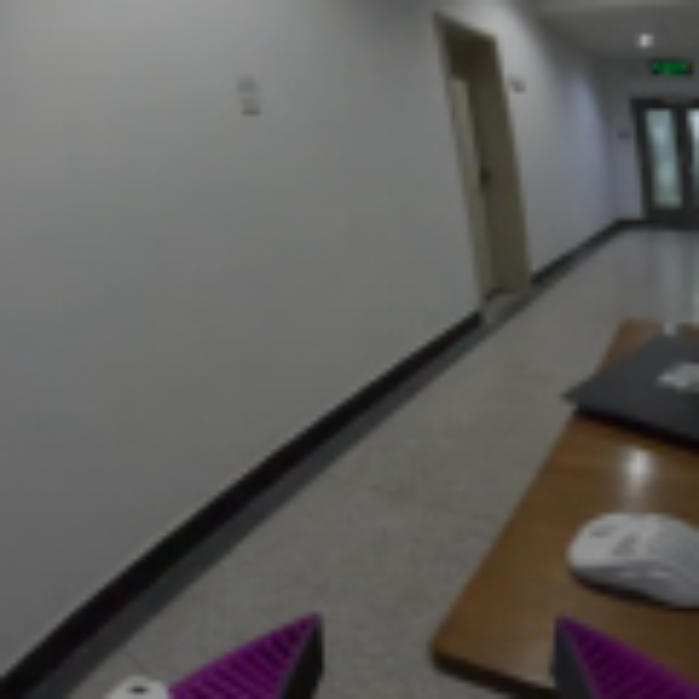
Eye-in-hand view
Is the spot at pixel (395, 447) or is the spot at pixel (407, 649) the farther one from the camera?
the spot at pixel (395, 447)
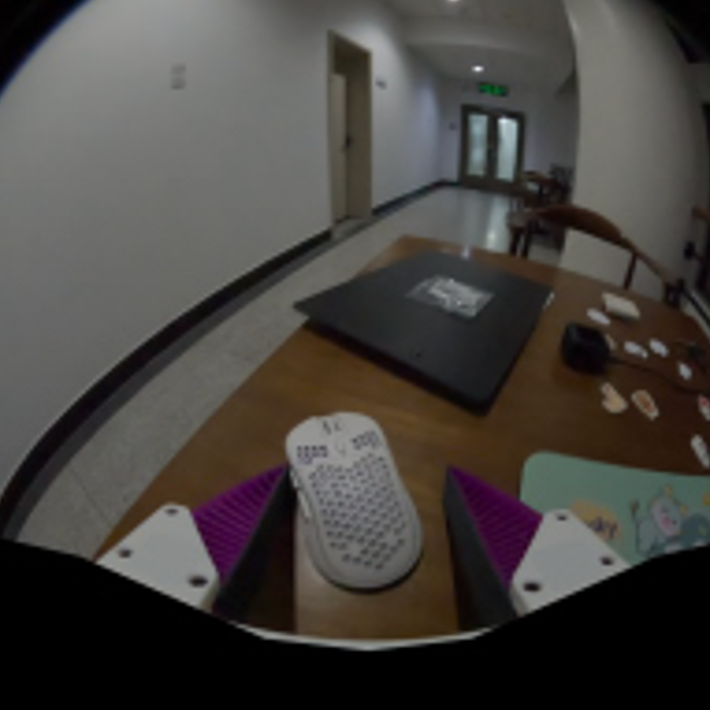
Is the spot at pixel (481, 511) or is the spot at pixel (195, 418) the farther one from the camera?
the spot at pixel (195, 418)
